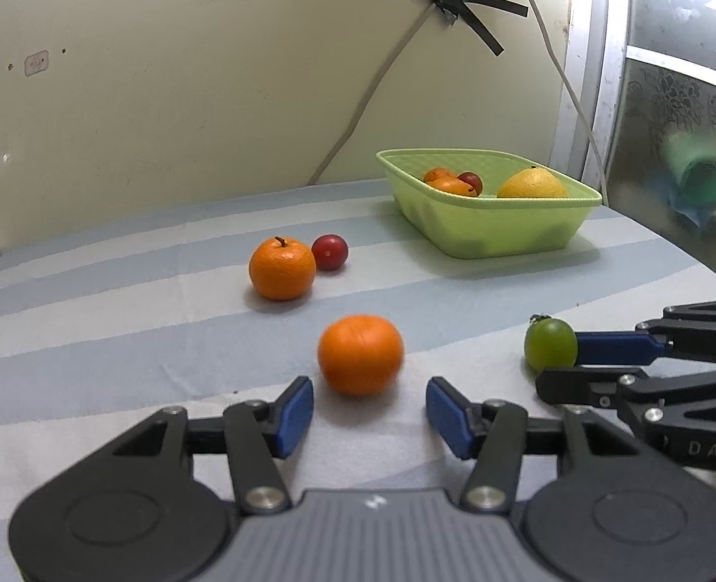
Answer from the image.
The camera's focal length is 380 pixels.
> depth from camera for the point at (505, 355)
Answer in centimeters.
19.1 centimeters
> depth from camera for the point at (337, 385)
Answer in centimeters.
15.8 centimeters
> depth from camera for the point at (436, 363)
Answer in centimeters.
18.7 centimeters
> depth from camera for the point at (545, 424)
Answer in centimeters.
9.1 centimeters
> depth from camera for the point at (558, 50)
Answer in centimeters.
46.6 centimeters
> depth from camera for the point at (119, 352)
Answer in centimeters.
18.8 centimeters
